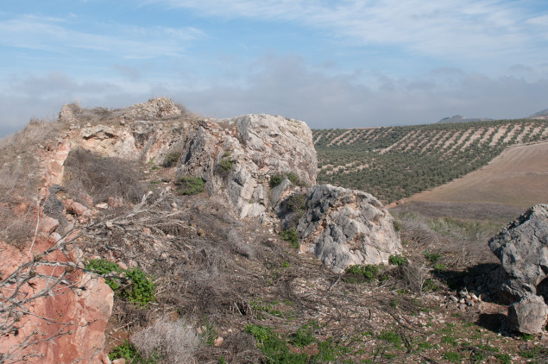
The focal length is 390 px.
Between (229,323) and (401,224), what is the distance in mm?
7990

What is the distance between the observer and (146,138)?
15875mm

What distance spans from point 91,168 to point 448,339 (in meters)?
10.7

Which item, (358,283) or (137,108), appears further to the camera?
(137,108)

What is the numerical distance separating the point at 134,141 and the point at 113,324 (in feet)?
35.5

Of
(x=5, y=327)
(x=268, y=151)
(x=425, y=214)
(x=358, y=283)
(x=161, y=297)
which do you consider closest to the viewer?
(x=5, y=327)

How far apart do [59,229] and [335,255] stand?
6624mm

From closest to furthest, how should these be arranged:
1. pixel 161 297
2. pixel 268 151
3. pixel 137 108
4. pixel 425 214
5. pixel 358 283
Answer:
pixel 161 297 → pixel 358 283 → pixel 268 151 → pixel 137 108 → pixel 425 214

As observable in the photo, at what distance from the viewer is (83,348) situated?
514 centimetres

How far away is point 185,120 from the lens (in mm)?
16378

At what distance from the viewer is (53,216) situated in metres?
7.41

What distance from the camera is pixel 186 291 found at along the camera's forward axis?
7437mm

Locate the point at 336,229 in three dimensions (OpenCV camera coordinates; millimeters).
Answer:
(1699, 1307, 10797)

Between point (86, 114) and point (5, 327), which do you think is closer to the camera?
point (5, 327)

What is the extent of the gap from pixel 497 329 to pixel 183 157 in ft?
36.2

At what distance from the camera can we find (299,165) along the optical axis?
14.9 meters

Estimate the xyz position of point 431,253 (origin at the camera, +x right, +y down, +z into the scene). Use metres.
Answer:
(4.48, 2.02, 11.40)

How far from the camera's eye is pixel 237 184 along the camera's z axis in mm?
12787

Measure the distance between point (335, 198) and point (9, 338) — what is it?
27.7 ft

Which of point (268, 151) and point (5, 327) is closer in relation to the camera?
point (5, 327)

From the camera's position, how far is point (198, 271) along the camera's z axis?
7958 mm

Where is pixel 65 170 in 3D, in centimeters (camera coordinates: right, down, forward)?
(-632, -35, 1139)

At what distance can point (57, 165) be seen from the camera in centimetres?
1086
